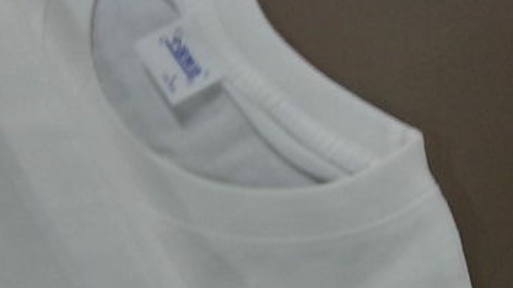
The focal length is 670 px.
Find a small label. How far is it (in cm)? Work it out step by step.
Position in the image: (183, 73)
Edge pixels: (159, 31), (198, 92)
Size in the image = √((198 − 159)² + (92 − 31)²) = 72 px
True size ≈ 2.9 cm
Distance from the camera = focal length × true size ÷ size in the image = 670 × 2.9 ÷ 72 = 27.0 cm
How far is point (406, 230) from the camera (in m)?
0.259
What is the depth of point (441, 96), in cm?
26.6
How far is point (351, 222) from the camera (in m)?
0.260
